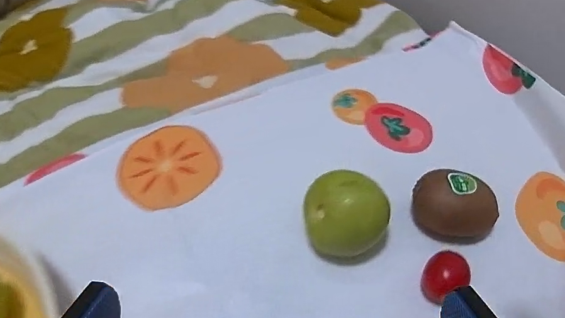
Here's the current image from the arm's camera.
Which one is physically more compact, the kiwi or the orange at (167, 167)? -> The kiwi.
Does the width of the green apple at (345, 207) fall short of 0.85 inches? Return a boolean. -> False
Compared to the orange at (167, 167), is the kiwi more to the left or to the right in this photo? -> Right.
